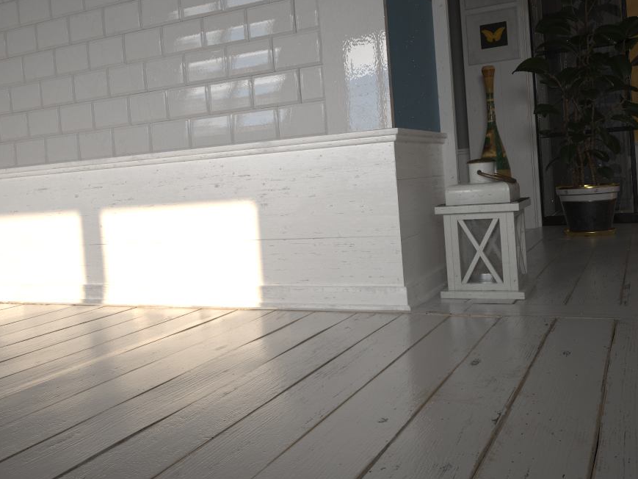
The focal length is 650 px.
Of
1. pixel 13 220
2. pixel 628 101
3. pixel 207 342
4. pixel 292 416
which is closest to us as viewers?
pixel 292 416

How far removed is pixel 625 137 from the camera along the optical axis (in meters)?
4.28

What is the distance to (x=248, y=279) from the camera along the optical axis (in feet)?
7.93

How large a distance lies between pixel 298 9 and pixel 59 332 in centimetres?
135

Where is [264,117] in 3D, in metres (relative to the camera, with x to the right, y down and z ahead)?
(-0.19, -0.43, 2.28)

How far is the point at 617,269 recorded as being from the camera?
2.57 meters

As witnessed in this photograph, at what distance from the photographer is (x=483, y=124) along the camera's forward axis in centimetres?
454

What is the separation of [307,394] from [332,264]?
2.93ft

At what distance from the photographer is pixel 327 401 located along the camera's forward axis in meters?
1.34

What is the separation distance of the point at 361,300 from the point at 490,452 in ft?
3.86

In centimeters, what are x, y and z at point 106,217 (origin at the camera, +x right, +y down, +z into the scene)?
(-88, -9, 270)

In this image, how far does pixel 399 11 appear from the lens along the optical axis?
7.18 ft

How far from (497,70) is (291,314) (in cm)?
296

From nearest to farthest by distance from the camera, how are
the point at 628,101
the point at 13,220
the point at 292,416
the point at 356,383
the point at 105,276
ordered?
the point at 292,416 → the point at 356,383 → the point at 105,276 → the point at 13,220 → the point at 628,101

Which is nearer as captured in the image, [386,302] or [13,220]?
[386,302]

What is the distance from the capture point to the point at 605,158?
12.6ft

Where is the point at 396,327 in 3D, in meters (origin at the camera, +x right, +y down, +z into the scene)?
(0.23, 0.26, 1.92)

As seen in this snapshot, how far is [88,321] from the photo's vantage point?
238cm

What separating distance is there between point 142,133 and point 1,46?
0.87 meters

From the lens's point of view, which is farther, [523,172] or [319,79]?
[523,172]

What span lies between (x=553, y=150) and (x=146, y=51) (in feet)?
10.1

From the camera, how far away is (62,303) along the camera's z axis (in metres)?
2.80

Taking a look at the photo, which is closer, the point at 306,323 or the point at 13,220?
the point at 306,323
